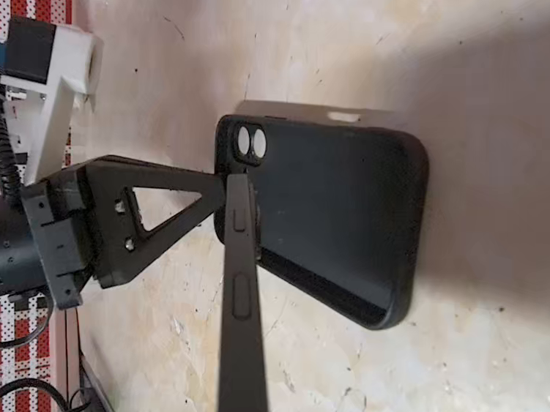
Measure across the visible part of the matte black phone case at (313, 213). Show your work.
Actual span ≈ 7.2 cm
Endpoints: (304, 291), (325, 125)
Span in the image = √((325 - 304)² + (291 - 125)²) = 167 px
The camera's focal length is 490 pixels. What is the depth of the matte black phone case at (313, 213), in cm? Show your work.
Depth = focal length × actual span / span in the image = 490 × 7.2 / 167 = 21.1 cm
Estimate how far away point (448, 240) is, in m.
0.173
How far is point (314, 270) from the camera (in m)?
0.230
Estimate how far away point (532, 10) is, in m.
0.146
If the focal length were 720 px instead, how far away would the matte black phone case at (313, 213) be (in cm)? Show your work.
Depth = focal length × actual span / span in the image = 720 × 7.2 / 167 = 31.0 cm
